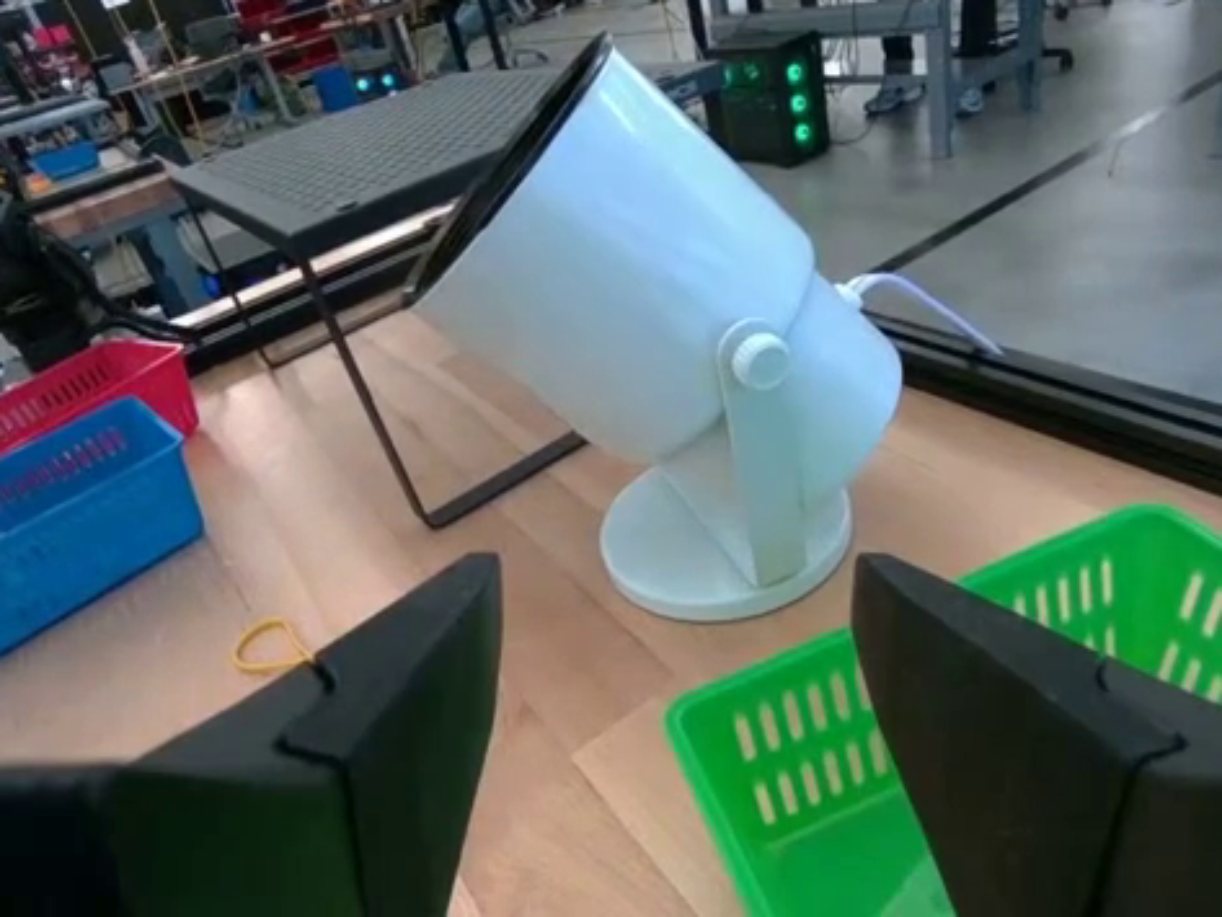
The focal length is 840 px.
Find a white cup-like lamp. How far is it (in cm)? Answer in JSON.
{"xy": [616, 275], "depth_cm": 23.5}
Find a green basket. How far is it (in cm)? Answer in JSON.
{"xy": [1161, 595], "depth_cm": 23.2}
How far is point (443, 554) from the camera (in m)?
0.39
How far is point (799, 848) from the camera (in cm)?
23.2
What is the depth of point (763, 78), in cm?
310.7
